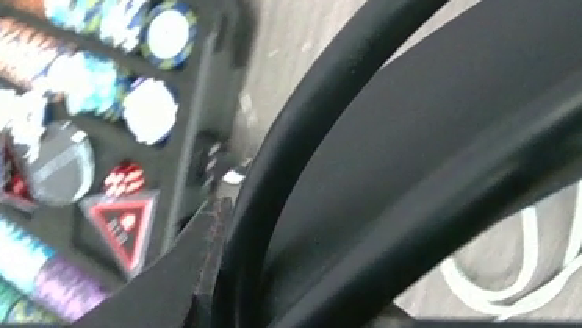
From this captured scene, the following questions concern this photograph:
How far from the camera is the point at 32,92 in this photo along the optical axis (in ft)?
1.56

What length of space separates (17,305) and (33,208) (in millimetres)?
81

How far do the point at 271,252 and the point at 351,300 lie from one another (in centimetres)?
2.5

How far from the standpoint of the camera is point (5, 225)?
0.52 meters

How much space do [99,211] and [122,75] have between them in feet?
0.33

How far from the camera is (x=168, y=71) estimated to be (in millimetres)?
418

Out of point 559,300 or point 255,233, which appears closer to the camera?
point 255,233

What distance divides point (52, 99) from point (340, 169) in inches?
16.15

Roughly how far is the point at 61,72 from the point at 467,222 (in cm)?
42.4

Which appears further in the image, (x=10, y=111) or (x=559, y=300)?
(x=10, y=111)

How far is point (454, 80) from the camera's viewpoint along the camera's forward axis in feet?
0.30

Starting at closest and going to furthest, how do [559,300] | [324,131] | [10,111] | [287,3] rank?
[324,131], [559,300], [287,3], [10,111]

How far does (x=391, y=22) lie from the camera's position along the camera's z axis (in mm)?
90

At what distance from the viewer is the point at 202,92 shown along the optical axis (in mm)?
408

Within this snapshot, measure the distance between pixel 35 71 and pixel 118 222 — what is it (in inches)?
4.67

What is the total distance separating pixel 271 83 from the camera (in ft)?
1.45

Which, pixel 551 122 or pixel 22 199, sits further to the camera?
pixel 22 199

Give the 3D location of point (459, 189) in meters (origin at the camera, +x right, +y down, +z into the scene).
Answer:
(0.017, 0.003, 0.069)

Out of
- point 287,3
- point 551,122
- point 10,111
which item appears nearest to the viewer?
point 551,122

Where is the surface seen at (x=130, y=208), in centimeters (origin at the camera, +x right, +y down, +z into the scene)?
(-10.9, 3.0, 45.7)

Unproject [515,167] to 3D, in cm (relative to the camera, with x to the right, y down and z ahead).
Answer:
(2.1, 0.0, 6.6)

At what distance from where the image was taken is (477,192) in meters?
0.07

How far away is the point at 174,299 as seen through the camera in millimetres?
86
